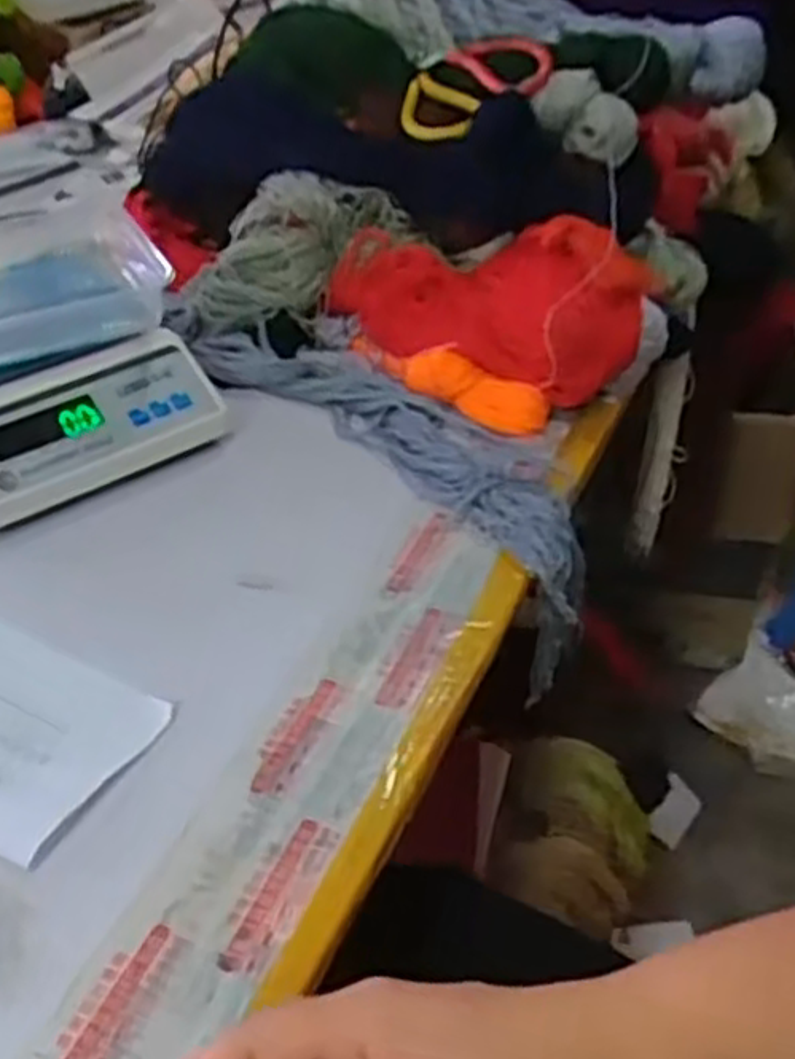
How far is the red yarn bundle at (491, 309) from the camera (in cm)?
74.5
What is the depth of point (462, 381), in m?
0.718
